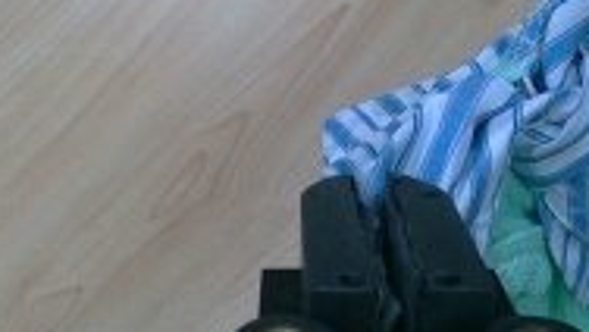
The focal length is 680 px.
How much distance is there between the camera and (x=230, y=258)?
261mm

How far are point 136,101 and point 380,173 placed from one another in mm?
220

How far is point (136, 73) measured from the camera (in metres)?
0.311

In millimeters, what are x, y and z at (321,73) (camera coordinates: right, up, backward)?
(12, 40, -298)

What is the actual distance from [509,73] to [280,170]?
0.576 ft

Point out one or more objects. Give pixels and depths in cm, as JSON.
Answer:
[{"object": "blue-and-white striped cloth strip", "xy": [574, 139], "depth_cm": 10.9}]

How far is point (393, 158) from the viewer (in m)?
0.102

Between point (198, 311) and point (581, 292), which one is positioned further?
point (198, 311)

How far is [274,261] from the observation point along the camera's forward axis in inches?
10.17

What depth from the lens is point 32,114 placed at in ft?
1.009

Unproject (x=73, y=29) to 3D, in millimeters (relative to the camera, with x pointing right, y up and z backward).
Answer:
(-106, 65, -329)

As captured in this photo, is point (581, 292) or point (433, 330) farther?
point (581, 292)

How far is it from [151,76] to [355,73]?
0.092 meters

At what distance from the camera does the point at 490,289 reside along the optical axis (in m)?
0.072

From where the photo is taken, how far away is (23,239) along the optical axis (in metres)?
0.277

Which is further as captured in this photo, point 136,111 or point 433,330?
point 136,111

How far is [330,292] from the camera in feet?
0.249

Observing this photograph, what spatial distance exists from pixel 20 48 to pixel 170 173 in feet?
0.358
